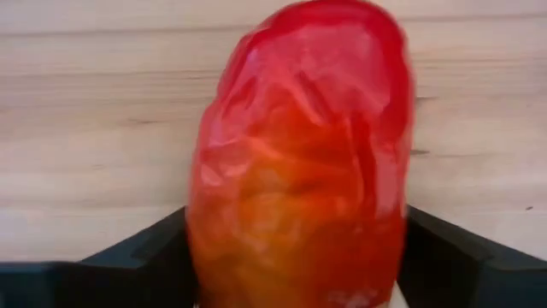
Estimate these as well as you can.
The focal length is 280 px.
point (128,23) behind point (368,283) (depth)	5.2 cm
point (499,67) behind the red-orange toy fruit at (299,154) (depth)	5.1 cm
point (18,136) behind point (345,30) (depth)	5.4 cm
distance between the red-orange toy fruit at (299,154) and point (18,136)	13.2 cm
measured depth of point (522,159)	11.3 cm
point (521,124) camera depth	11.2 cm
